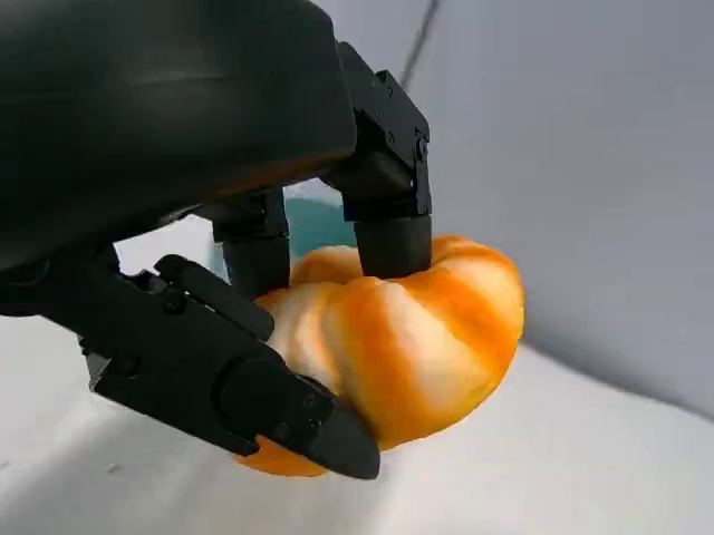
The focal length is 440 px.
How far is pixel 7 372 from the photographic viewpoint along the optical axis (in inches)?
8.83

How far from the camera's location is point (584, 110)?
13.37 inches

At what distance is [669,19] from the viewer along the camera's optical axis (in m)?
0.294

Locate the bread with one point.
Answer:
(418, 336)

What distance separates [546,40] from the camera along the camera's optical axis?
0.329 meters

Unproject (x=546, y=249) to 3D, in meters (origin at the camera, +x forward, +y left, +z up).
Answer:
(0.399, -0.166, 0.018)

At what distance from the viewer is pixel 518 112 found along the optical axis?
0.360 metres

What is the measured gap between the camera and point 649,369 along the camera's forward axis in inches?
15.82

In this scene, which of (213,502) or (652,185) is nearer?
(213,502)

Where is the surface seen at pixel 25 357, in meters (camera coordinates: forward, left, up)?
(0.233, 0.182, -0.048)

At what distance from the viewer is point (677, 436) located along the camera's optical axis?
36.8 cm

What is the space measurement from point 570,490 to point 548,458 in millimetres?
23

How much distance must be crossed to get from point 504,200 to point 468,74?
11.3cm

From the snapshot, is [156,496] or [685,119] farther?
[685,119]

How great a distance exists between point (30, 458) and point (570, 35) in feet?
1.378

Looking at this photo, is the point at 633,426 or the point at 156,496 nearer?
the point at 156,496

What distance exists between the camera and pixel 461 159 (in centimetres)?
39.9

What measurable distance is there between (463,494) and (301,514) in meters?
0.098
